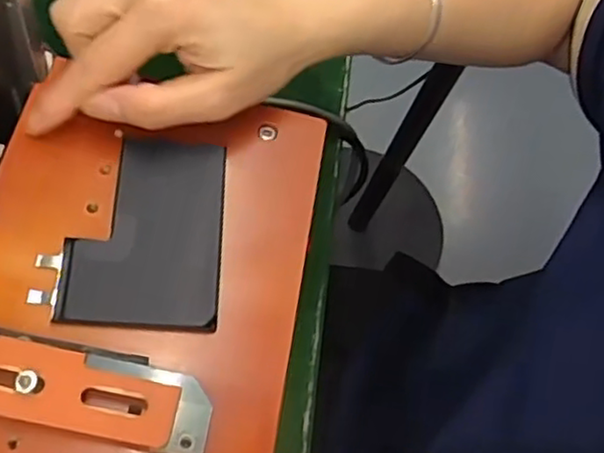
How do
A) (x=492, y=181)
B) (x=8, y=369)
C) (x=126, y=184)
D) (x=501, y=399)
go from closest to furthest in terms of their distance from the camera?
1. (x=8, y=369)
2. (x=501, y=399)
3. (x=126, y=184)
4. (x=492, y=181)

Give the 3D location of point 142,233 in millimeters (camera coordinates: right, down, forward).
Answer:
(-68, 3, 286)

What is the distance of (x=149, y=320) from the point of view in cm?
26.9

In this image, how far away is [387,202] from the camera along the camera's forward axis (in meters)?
1.255

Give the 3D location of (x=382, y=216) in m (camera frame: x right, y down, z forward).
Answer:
(0.152, -0.019, 1.263)

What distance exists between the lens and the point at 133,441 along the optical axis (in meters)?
0.243

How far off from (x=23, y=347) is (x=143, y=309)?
0.154ft

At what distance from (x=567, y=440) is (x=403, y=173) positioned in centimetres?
100.5

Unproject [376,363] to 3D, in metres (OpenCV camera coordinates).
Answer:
(0.061, 0.113, 0.548)

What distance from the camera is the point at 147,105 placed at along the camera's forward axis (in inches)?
11.23

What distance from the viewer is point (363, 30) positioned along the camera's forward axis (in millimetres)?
334

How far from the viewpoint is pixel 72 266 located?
0.273m

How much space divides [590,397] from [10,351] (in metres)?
0.215

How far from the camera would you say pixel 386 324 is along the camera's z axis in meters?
0.580

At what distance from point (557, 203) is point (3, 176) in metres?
1.264

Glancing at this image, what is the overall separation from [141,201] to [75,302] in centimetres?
5.4

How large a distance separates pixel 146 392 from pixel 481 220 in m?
1.222

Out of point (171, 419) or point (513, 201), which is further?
point (513, 201)

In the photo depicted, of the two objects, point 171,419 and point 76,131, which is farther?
point 76,131

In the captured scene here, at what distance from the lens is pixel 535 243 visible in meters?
1.392

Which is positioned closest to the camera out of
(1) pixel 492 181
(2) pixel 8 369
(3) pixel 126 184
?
(2) pixel 8 369

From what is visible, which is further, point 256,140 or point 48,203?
point 256,140

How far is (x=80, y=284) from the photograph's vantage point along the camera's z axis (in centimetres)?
27.0
